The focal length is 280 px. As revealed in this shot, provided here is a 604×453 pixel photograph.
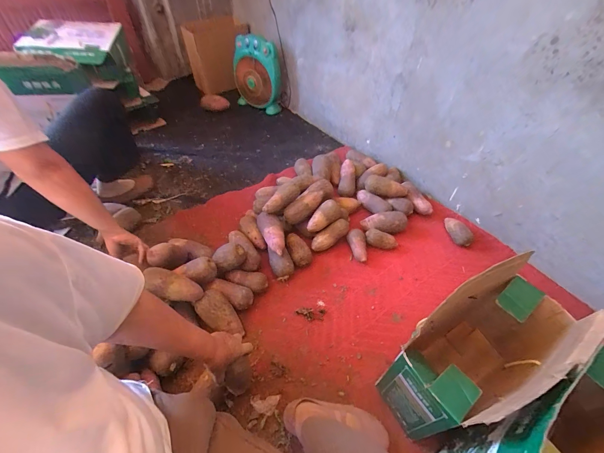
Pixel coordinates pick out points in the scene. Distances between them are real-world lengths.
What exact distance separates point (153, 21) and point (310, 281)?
4.154 feet

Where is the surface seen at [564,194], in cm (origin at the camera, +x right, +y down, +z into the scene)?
(73.7, -8.9, 79.5)

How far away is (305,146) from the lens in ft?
4.499

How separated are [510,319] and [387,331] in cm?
30.6

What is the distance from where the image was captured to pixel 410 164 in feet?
3.762

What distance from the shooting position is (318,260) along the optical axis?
949 millimetres

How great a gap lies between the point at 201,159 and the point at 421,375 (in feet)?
3.875

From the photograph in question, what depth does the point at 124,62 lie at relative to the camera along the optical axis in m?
1.083

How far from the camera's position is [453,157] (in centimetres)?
99.5

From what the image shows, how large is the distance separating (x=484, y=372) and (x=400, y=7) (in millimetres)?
1099

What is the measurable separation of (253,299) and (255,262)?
0.112 metres

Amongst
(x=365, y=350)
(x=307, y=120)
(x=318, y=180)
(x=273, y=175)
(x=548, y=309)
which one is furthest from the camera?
(x=307, y=120)

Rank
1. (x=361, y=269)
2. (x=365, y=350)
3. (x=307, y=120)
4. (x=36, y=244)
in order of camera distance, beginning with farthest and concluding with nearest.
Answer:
(x=307, y=120) > (x=361, y=269) > (x=365, y=350) > (x=36, y=244)

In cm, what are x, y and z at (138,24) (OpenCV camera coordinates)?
(-69.7, -86.0, 120.7)

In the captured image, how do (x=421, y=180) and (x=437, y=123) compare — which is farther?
(x=421, y=180)

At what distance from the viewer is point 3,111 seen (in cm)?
51.2

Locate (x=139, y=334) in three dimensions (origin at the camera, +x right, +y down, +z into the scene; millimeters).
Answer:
(-236, 157, 412)

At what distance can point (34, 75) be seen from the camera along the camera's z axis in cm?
80.7

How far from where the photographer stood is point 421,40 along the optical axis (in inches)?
34.88

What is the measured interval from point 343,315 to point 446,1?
3.082 feet

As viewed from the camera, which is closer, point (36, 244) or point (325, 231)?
point (36, 244)

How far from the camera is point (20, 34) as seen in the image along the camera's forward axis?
938mm

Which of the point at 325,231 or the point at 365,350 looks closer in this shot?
the point at 365,350
